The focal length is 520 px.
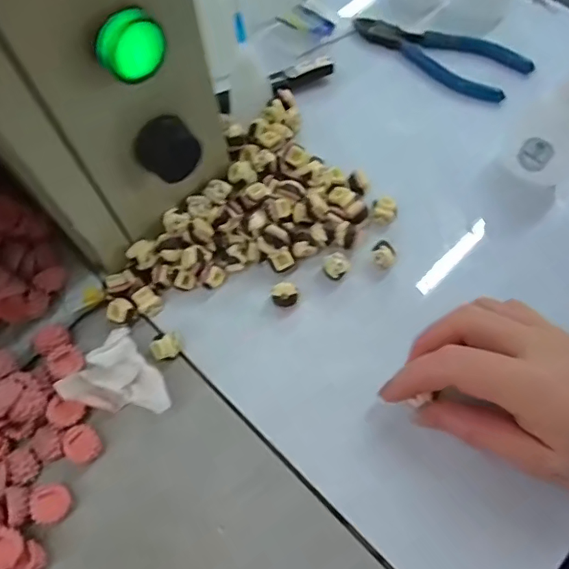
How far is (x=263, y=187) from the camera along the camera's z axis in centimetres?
33.0

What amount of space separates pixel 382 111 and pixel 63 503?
0.33 meters

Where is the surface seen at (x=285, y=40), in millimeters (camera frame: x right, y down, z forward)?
(1, -191, 409)

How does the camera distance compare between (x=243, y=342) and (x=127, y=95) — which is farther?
(x=243, y=342)

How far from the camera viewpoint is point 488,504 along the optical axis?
25.8cm

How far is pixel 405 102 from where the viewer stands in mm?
380

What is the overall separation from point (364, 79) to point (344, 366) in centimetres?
22.0

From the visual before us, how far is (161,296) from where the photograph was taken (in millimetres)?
324

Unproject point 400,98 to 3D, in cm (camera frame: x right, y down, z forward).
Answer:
(8.5, -13.5, 38.0)

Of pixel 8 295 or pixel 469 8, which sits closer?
pixel 8 295

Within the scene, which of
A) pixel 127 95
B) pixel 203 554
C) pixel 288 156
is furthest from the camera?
pixel 288 156

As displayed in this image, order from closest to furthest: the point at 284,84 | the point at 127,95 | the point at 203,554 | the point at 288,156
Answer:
the point at 127,95, the point at 203,554, the point at 288,156, the point at 284,84

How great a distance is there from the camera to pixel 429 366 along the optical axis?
10.28 inches

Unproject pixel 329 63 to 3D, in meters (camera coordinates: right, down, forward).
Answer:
(0.032, -0.160, 0.379)

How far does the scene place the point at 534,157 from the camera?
1.069 feet

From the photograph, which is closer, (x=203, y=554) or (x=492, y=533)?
(x=492, y=533)

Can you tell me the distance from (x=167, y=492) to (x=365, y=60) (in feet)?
1.07

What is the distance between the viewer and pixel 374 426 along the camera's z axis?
11.09 inches

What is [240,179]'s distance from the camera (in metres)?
0.33

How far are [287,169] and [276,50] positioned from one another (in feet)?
0.42

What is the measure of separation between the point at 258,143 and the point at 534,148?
0.18 metres

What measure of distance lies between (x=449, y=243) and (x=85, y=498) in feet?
0.89

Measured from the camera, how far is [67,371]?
0.30 m
